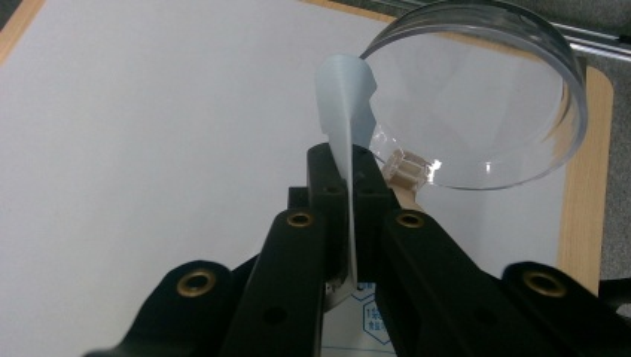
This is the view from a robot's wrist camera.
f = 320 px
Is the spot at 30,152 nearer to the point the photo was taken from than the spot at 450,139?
no
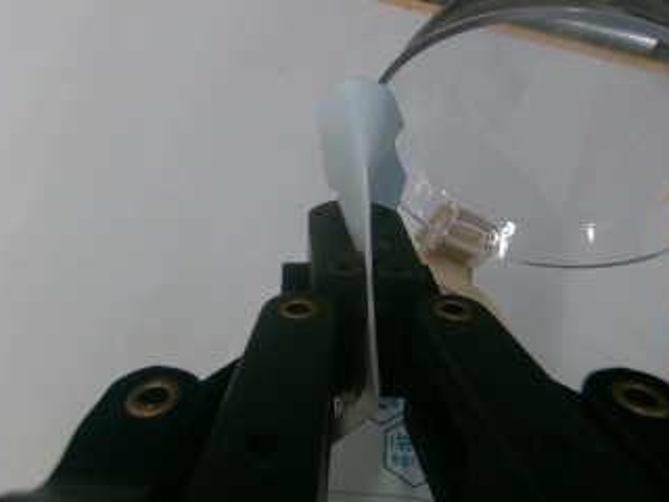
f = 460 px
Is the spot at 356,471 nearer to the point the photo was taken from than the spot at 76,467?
no
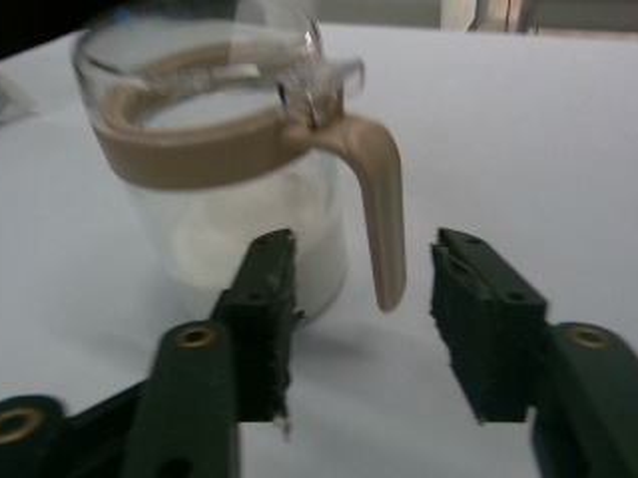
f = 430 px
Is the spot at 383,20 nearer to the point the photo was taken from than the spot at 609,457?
no
